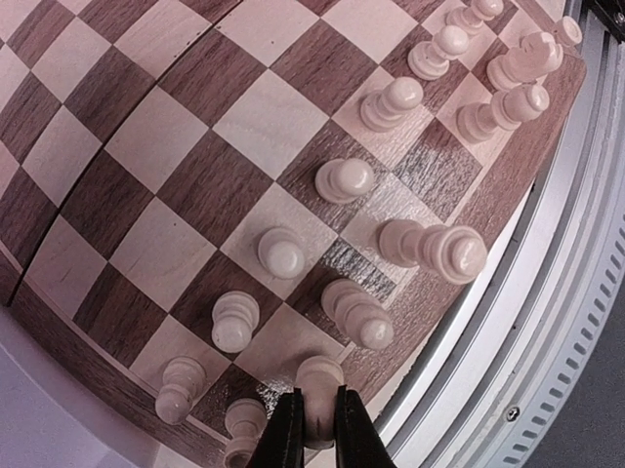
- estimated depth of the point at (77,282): 4.3 in
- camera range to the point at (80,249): 4.3 in
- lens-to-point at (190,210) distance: 4.5 in
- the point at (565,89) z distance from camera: 5.4 in
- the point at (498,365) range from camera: 6.5 in
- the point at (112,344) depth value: 4.4 in
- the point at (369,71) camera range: 4.8 in
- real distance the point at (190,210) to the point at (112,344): 2.4 in
